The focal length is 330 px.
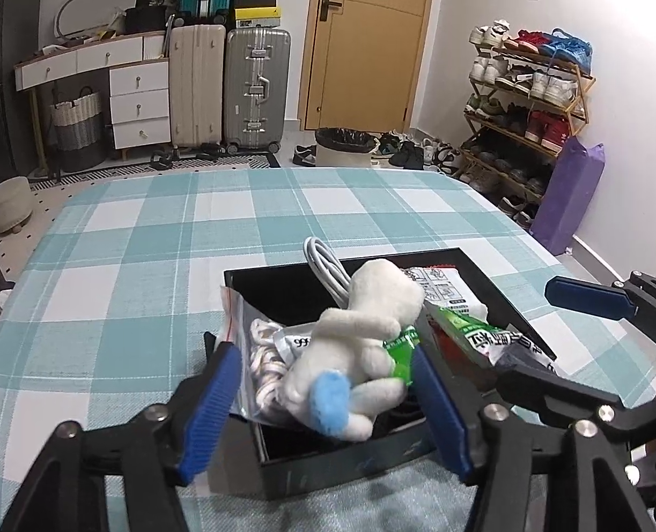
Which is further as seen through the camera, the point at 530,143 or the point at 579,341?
the point at 530,143

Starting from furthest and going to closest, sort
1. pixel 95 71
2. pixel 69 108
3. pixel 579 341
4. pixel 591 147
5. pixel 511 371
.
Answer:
pixel 95 71, pixel 69 108, pixel 591 147, pixel 579 341, pixel 511 371

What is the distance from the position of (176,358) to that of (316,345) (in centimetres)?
14.0

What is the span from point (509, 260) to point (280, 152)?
5.494ft

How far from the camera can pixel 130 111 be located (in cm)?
139.8

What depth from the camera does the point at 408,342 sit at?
0.512ft

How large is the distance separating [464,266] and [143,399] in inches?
9.78

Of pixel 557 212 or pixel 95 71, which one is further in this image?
pixel 95 71

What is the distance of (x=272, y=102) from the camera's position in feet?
5.33

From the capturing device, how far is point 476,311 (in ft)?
0.63

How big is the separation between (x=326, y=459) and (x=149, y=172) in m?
1.74

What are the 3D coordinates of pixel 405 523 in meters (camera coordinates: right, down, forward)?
(0.044, 0.147, 0.142)

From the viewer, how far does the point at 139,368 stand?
0.656 ft

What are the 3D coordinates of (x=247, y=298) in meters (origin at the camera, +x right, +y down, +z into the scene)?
(-0.050, 0.020, 0.200)

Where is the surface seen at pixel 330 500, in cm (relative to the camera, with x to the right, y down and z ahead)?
(0.1, 13.2, 15.1)

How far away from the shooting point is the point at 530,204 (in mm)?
1372

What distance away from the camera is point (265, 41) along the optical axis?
1.39m

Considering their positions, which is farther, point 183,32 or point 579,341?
point 183,32

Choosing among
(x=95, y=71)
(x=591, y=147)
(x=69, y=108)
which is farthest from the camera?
(x=95, y=71)

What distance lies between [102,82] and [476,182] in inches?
91.70

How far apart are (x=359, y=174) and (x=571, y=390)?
0.49 metres

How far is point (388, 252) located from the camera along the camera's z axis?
0.36 m

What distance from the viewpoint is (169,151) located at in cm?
160.8
